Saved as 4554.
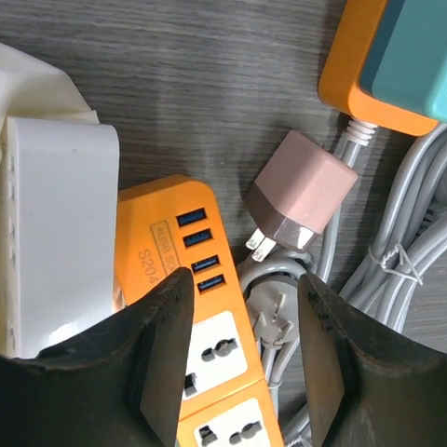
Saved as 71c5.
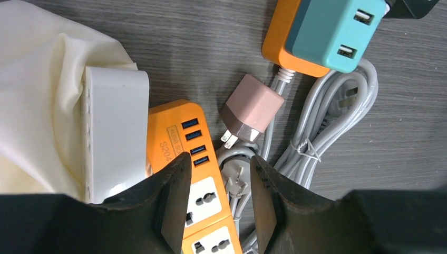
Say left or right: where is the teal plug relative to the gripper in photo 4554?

Right

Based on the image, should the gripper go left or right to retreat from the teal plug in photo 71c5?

Left

